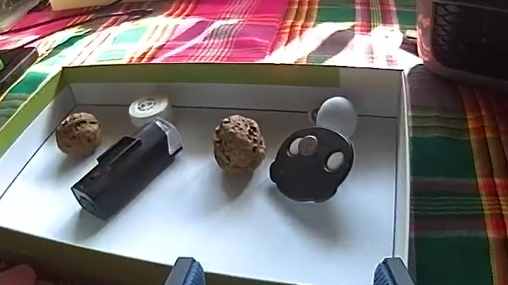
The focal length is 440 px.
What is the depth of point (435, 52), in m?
0.275
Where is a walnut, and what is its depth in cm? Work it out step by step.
Position in the image: (238, 142)
Edge pixels: (239, 115), (239, 173)
Span in the image = 173 - 115 = 58 px
Actual span ~ 3.0 cm
Distance from the camera = focal length * actual span / span in the image = 440 * 3.0 / 58 = 22.8 cm
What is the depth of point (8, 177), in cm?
24.3
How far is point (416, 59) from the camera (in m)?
0.315
